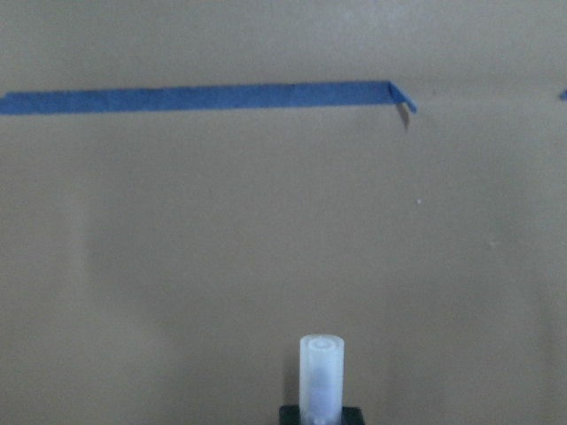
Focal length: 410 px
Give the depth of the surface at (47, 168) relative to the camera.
18.2 centimeters
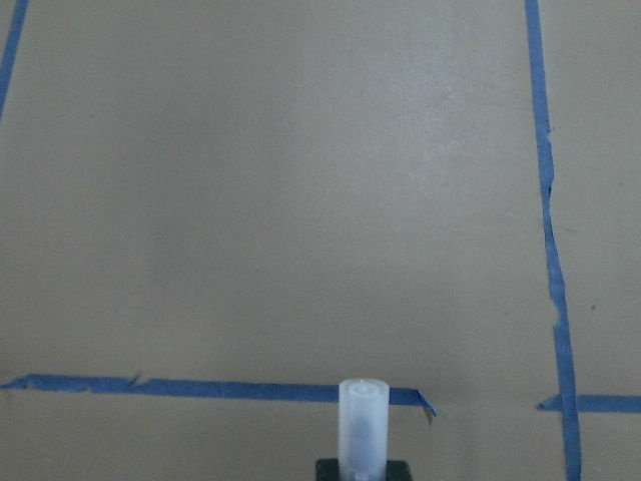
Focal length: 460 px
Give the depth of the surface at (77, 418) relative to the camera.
28.7 centimeters
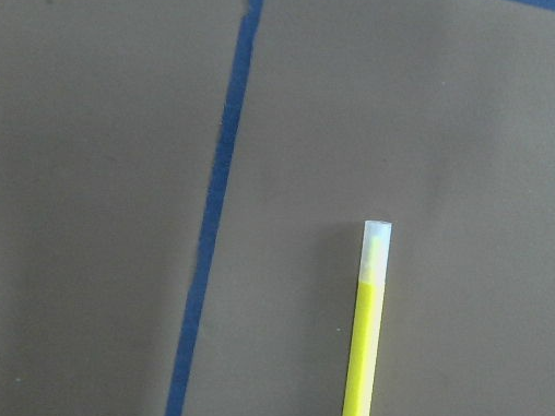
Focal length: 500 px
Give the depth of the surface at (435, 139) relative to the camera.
29.0 centimeters
